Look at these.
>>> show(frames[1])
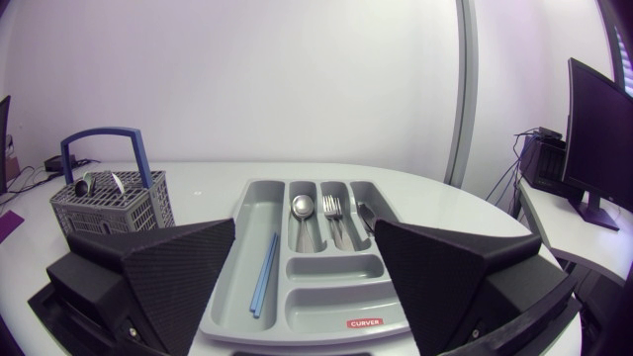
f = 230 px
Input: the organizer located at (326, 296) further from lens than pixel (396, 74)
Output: Nope
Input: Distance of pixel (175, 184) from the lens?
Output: Pixel (175, 184) appears at a camera distance of 22.6 in.
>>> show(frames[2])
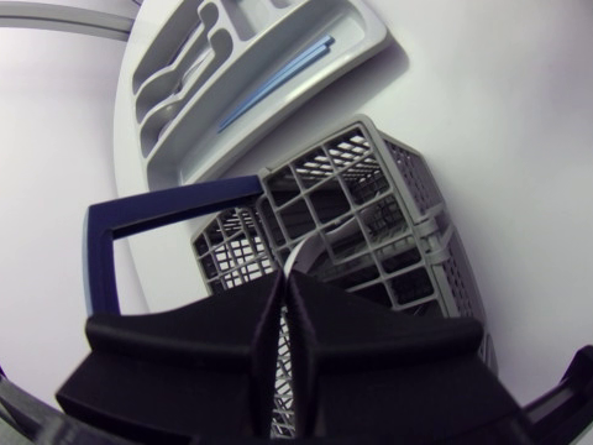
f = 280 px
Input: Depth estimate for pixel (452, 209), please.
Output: The camera's distance to pixel (452, 209) comes out to 7.6 in.
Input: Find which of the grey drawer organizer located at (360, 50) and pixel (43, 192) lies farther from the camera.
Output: Of the grey drawer organizer located at (360, 50) and pixel (43, 192), the one with the larger depth is pixel (43, 192).
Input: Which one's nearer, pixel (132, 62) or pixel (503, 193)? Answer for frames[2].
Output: Depth-wise, of pixel (132, 62) and pixel (503, 193), the nearer is pixel (503, 193).
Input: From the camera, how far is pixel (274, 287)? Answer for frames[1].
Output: Pixel (274, 287) is at a depth of 10.5 in.
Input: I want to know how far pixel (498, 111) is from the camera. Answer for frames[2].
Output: The camera's distance to pixel (498, 111) comes out to 6.2 in.
